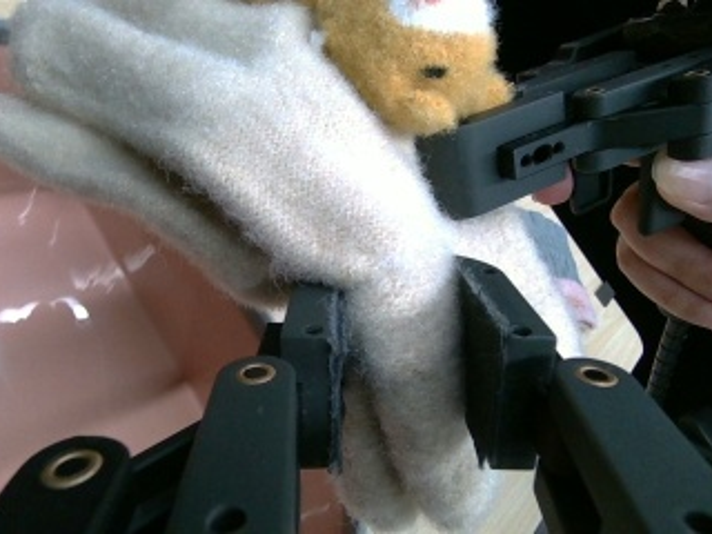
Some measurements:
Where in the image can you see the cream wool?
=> (250, 156)
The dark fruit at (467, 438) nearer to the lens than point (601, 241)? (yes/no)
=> Not in this picture
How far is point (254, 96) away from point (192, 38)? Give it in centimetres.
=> 1.7
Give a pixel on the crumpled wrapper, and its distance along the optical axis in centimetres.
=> No crumpled wrapper visible
